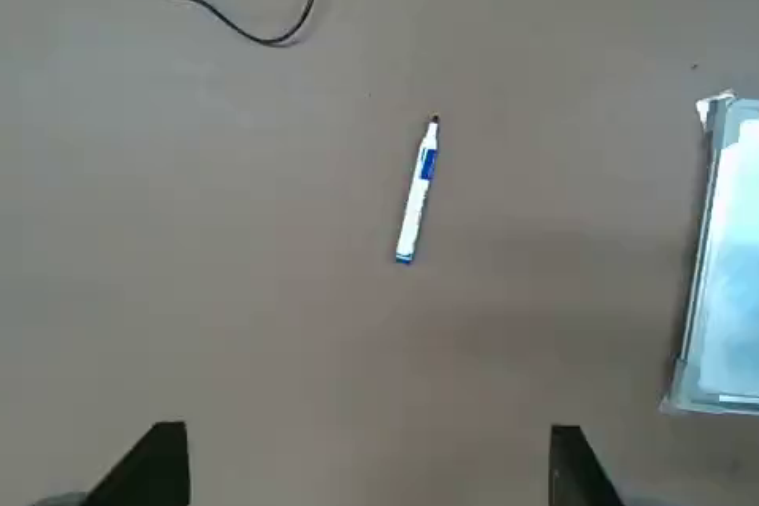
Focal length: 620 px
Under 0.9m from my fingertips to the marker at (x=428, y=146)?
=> Yes
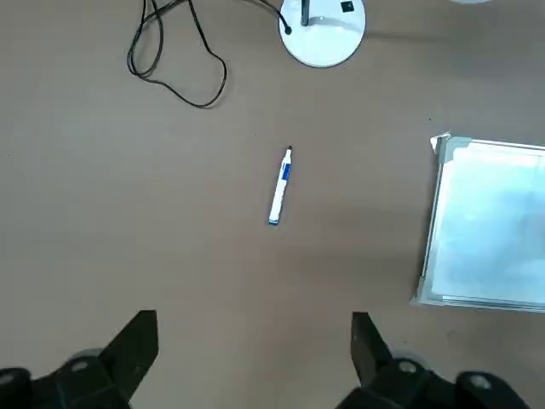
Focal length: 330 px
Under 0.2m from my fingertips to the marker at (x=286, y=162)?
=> No
